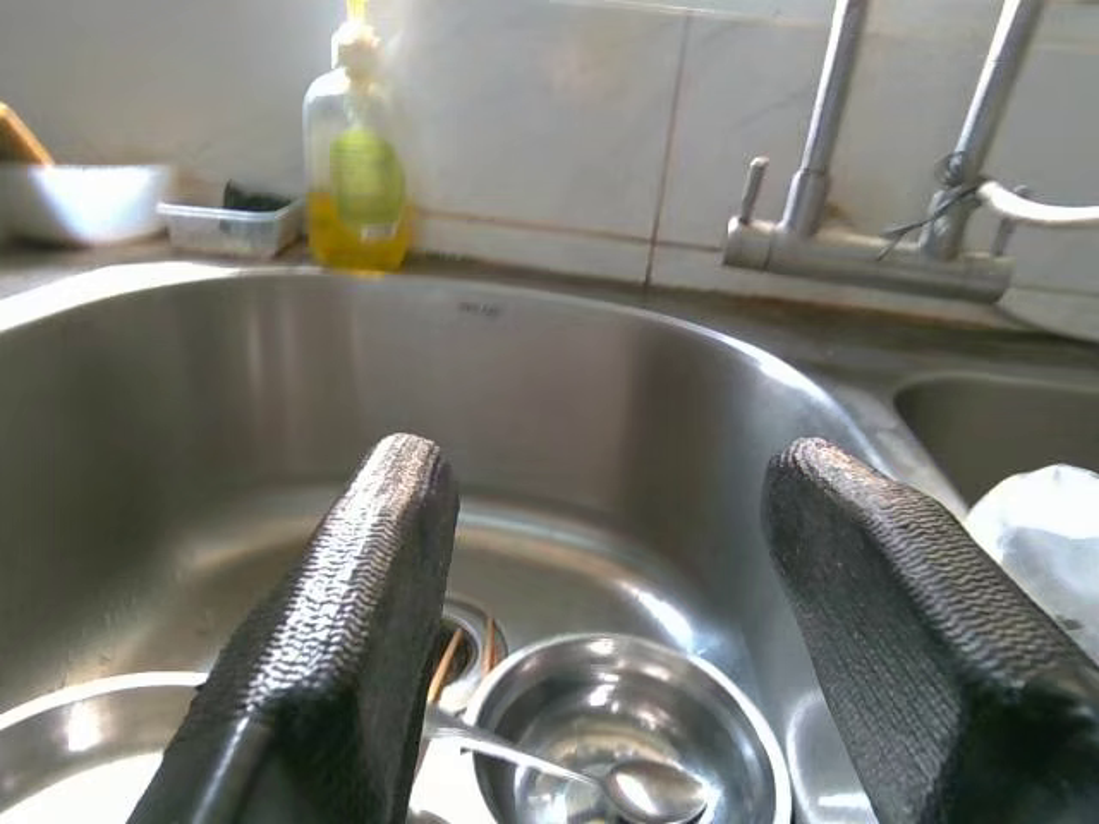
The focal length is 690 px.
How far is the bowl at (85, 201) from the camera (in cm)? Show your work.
Physical size ≈ 5.7 cm
Endpoints: (85, 246), (86, 165)
Size in the image = sqrt((86 - 85)^2 + (246 - 165)^2) = 81 px
Depth = focal length * physical size / size in the image = 690 * 5.7 / 81 = 48.6 cm
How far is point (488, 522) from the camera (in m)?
0.54
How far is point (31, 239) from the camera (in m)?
0.49
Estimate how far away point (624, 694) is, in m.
0.39
